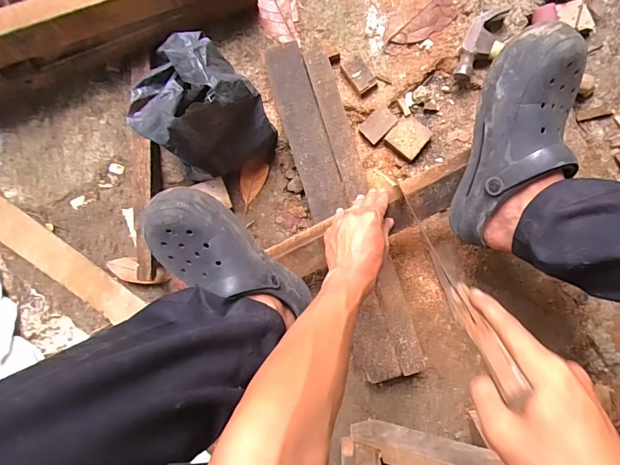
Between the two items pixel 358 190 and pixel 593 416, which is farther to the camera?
pixel 358 190

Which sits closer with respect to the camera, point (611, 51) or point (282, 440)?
point (282, 440)

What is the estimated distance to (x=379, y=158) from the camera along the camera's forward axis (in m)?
0.678

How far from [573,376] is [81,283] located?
71.2cm

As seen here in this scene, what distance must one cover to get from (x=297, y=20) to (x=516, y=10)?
36.9cm

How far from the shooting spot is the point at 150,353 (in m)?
0.326

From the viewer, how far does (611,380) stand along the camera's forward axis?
0.630 meters

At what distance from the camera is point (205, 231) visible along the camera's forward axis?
49.7cm

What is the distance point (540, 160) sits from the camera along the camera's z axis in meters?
0.417

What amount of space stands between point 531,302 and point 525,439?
1.534 feet

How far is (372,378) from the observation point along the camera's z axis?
0.621 m

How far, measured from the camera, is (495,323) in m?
0.290

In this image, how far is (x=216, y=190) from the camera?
66.4 centimetres

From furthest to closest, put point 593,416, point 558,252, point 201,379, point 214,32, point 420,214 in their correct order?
point 214,32 > point 420,214 > point 558,252 > point 201,379 > point 593,416

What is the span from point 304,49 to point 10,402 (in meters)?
0.617

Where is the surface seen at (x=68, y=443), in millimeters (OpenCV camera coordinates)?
(-135, 118, 227)

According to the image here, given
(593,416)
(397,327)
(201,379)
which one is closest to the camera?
(593,416)

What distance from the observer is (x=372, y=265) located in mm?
465

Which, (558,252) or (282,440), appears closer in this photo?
(282,440)

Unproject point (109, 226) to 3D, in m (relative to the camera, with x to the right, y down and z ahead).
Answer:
(-0.349, -0.011, 0.704)

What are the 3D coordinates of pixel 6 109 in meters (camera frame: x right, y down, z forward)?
(-0.507, -0.206, 0.683)

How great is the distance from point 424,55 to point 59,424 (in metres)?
0.675

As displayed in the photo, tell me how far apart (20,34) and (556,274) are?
77.5cm
